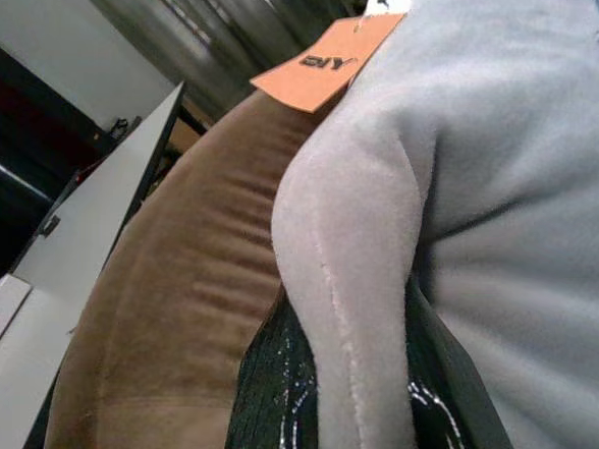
Tell me how far into the scene the point at (392, 244) sits, measured from the camera. Use centimeters.
Answer:
I'd estimate 6.8 centimetres.
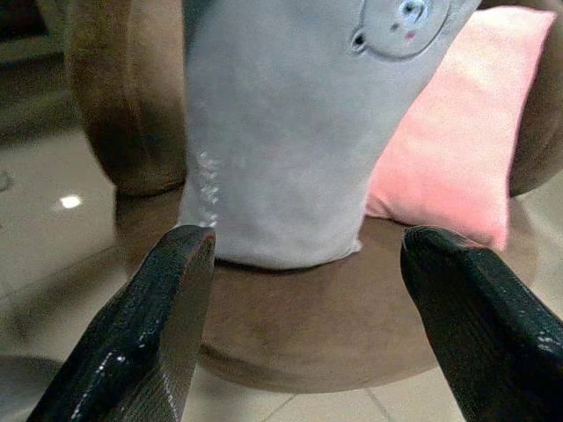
Tell me how far into the scene the point at (336, 292) sits, measured from the camera. Use centimeters.
Answer:
I'd estimate 50.1 centimetres.
